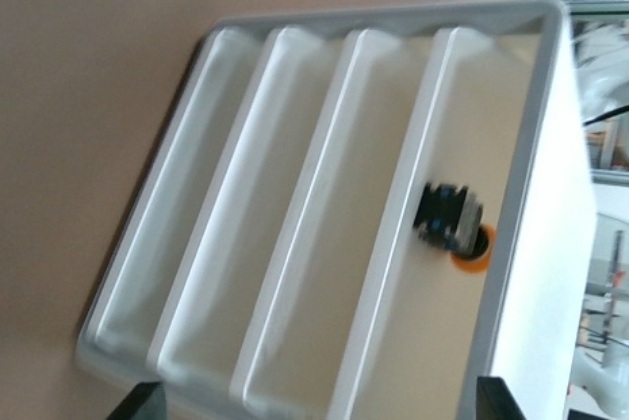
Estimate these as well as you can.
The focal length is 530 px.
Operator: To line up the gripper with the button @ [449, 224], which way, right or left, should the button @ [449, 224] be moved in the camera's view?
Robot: left
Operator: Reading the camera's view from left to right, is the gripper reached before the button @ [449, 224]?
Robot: yes
